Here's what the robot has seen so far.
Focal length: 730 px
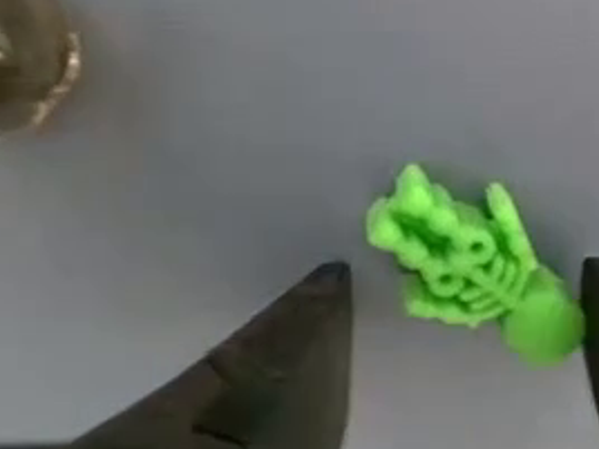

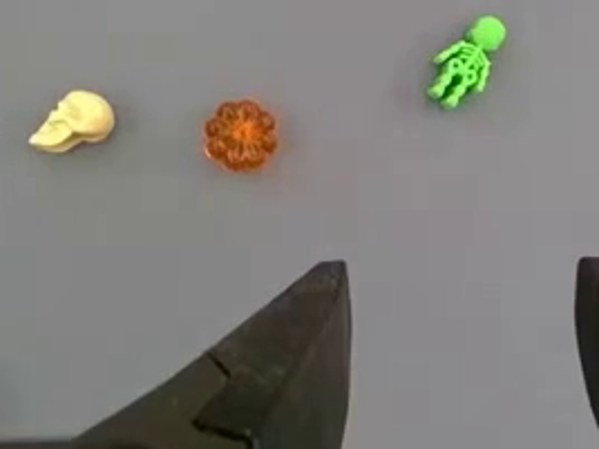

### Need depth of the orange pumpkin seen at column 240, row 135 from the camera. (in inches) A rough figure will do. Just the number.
9

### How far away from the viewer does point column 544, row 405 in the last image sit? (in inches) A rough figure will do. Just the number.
10

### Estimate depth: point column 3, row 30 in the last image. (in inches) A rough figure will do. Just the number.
9

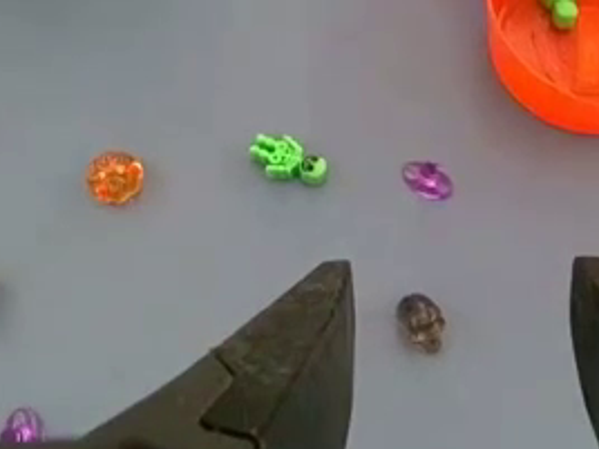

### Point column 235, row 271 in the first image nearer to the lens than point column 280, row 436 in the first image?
No.

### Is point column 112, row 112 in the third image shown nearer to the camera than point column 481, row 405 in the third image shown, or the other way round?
point column 481, row 405 in the third image shown

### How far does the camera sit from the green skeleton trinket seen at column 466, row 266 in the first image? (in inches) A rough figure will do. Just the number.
4

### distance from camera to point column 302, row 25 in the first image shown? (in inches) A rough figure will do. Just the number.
4

